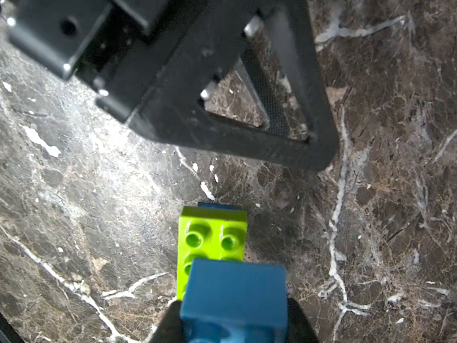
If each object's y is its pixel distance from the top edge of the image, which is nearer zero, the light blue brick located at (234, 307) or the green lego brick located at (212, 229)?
the green lego brick
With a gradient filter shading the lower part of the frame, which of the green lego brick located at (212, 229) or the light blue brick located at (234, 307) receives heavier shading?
the light blue brick
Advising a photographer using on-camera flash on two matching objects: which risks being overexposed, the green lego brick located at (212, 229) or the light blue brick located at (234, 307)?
the light blue brick
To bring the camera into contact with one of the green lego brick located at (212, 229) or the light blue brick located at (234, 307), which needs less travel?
the light blue brick
